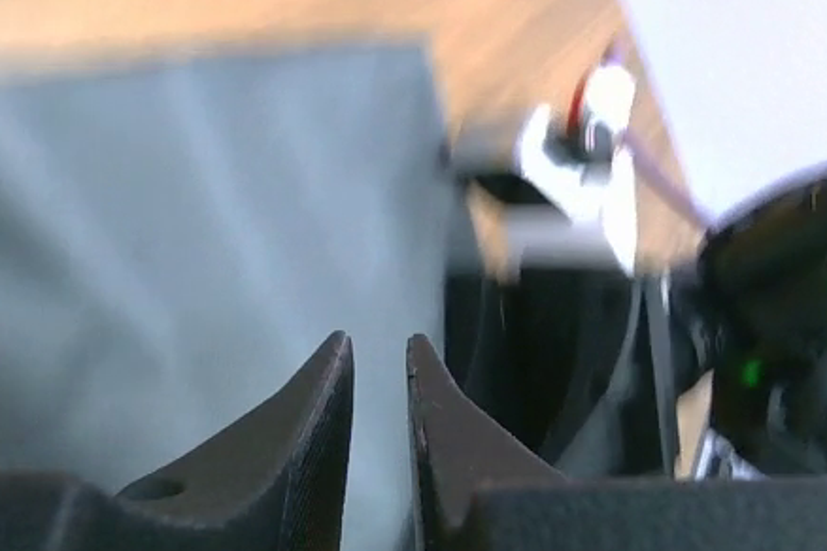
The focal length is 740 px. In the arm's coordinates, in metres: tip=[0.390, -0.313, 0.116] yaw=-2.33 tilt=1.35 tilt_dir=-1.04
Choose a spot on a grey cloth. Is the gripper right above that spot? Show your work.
Grey cloth: pixel (102, 257)
Spot straight below the gripper: (126, 394)
Error right in the image ~ -0.011 m
Error up in the image ~ 0.038 m
Image right, in the arm's axes = (cos(yaw), sin(yaw)) = (cos(-2.33), sin(-2.33)) = (-0.688, -0.725)
Image up, in the arm's axes = (-sin(yaw), cos(yaw)) = (0.725, -0.688)
Move = error right * image right + error up * image up = -0.011 * (-0.688, -0.725) + 0.038 * (0.725, -0.688) = (0.035, -0.018) m
Goal = tip + move = (0.390, -0.313) + (0.035, -0.018) = (0.425, -0.331) m
Distance to move = sqrt(0.035**2 + (-0.018)**2) = 0.039 m
Lined up (within 0.02 m)? 0.039 >= 0.02, so no
